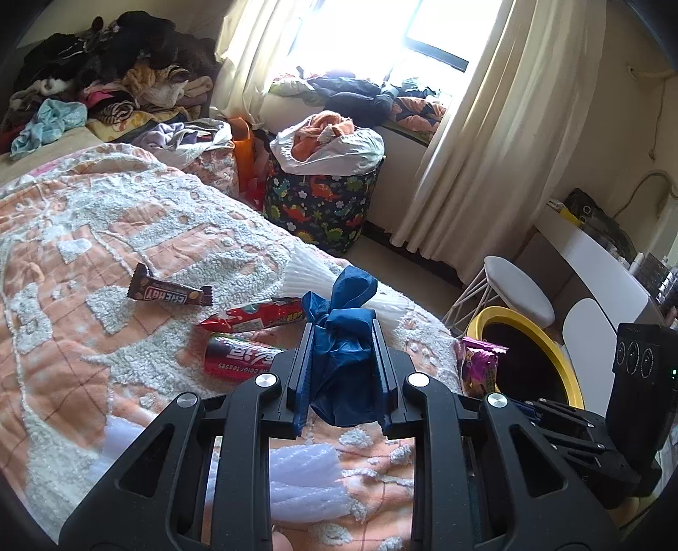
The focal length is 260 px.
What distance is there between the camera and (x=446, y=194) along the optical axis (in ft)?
3.741

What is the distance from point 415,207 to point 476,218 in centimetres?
33.5

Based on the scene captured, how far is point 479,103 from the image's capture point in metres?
0.873

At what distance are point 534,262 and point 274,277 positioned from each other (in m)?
1.445

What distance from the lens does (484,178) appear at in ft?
3.508

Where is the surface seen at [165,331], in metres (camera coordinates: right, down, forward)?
(-0.143, 0.051, 0.177)

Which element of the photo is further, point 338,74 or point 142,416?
point 338,74

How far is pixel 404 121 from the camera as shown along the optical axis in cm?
117.5

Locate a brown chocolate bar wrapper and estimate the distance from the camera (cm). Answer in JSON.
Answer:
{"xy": [170, 293], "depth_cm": 19.0}

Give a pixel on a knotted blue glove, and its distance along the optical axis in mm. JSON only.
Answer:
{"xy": [343, 352], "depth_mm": 95}

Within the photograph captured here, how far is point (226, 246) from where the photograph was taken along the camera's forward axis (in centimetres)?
27.5

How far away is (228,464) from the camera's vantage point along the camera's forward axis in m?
0.044

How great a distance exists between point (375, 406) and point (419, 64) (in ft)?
7.418

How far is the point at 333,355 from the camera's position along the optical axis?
9.4 cm

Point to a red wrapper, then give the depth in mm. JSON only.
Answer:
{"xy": [254, 318], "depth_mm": 209}

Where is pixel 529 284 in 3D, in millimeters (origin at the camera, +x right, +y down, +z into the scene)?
(723, 53, 793)

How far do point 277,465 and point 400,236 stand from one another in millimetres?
1268

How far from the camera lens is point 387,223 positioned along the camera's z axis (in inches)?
55.63

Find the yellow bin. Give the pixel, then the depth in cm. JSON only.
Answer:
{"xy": [543, 339], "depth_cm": 35.9}

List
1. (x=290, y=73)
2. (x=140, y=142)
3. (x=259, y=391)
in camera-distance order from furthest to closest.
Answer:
1. (x=290, y=73)
2. (x=140, y=142)
3. (x=259, y=391)

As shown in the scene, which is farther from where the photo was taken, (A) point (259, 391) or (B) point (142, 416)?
(B) point (142, 416)

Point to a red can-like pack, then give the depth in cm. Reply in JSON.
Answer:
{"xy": [237, 360], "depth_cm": 17.1}
